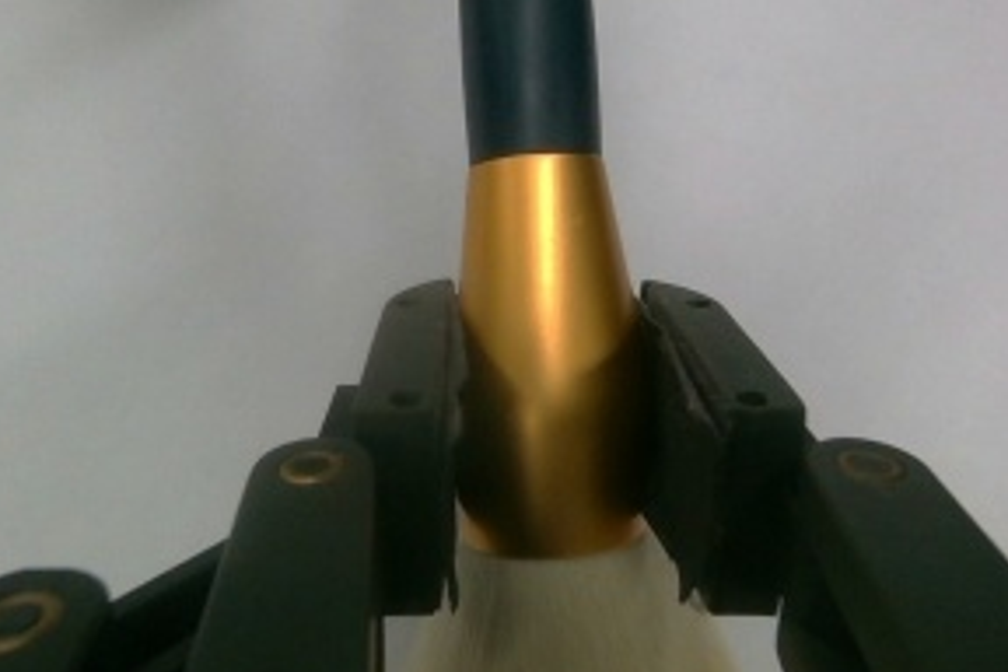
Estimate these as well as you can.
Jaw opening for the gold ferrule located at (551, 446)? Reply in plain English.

Best guess: 1.8 centimeters.

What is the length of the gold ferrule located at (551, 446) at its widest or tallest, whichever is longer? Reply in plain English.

Somewhere around 4.2 centimeters.

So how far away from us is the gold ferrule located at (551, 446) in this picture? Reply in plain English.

I'd say 7.9 centimeters.

